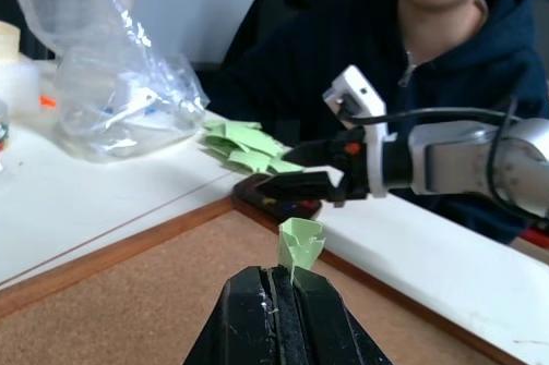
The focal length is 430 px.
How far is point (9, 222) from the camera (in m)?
0.325
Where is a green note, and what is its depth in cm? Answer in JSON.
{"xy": [303, 250], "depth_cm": 10.8}
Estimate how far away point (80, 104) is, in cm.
45.0
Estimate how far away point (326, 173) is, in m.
0.407
